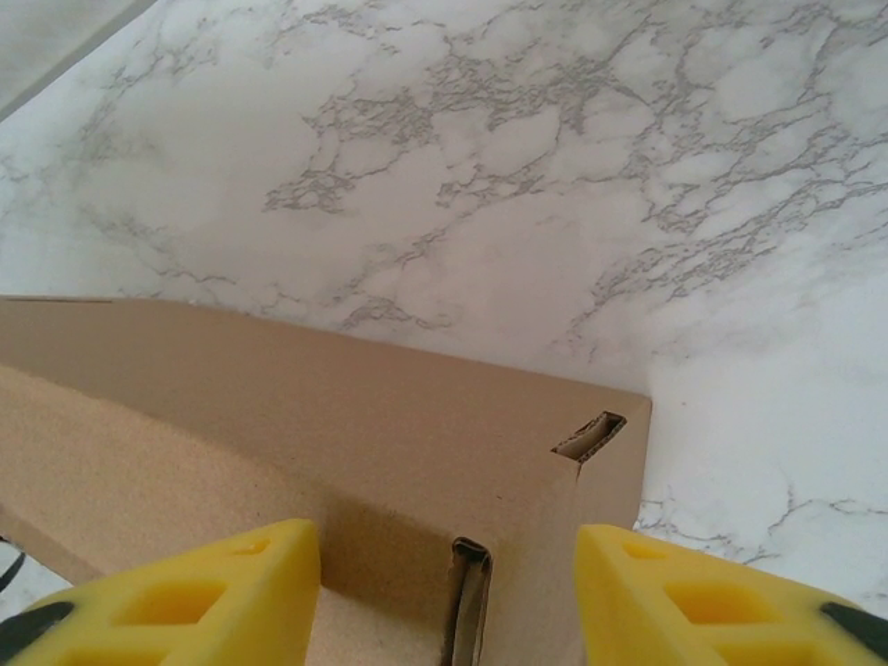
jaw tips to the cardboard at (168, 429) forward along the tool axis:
0.04 m.
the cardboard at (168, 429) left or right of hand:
Left.
